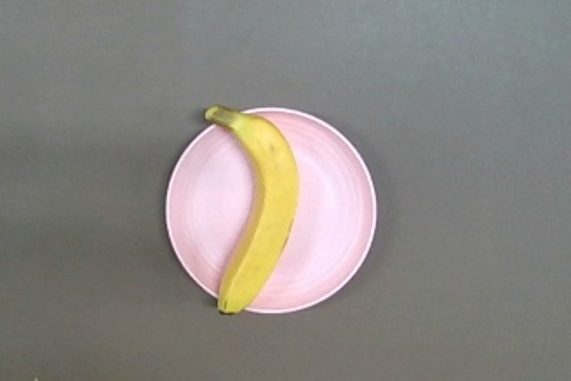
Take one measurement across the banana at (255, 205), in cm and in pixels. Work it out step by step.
Actual size ≈ 16.4 cm
Edges: (250, 113), (261, 288)
Size in pixels = √((261 − 250)² + (288 − 113)²) = 175 px
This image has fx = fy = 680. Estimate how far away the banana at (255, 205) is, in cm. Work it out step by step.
Distance = focal length × actual size ÷ size in pixels = 680 × 16.4 ÷ 175 = 63.7 cm
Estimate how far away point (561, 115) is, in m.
0.61
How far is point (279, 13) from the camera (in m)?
0.62
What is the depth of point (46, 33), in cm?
63.8
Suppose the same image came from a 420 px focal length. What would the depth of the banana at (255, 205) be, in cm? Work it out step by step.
Distance = focal length × actual size ÷ size in pixels = 420 × 16.4 ÷ 175 = 39.4 cm
